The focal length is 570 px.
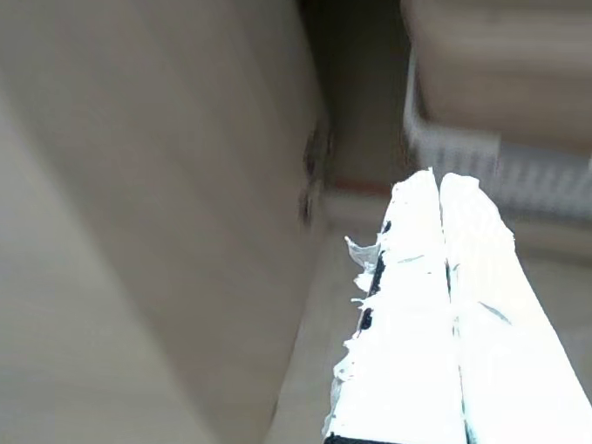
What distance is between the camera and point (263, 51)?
438 mm

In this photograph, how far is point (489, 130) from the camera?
1.627ft

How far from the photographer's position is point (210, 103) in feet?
1.214

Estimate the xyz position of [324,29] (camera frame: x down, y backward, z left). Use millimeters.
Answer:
(-275, -815, -43)

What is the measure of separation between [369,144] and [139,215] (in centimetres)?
43.9

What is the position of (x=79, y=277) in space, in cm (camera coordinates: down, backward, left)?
(2.6, -28.6, 10.0)

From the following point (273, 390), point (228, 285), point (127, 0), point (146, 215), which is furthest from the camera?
point (273, 390)

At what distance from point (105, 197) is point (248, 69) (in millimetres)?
167

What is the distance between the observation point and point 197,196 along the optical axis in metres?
0.379

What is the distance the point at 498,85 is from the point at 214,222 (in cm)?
24.6

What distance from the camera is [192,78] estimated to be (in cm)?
34.4

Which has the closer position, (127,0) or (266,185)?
(127,0)

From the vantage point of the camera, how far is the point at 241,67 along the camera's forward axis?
0.402m

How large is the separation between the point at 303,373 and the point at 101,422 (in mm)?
414

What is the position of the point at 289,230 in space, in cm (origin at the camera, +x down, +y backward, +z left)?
(0.8, -57.4, 0.5)

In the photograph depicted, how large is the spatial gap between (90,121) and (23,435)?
0.144 metres

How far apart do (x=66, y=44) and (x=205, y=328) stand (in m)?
0.238

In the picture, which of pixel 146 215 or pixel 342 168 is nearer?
pixel 146 215

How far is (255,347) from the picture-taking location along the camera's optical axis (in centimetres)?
55.5

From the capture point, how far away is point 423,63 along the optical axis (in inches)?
18.79

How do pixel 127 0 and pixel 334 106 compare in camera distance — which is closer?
pixel 127 0

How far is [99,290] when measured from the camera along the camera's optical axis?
30.3 cm

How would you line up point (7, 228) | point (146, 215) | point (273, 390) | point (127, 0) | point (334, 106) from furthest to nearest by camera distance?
point (334, 106) → point (273, 390) → point (146, 215) → point (127, 0) → point (7, 228)
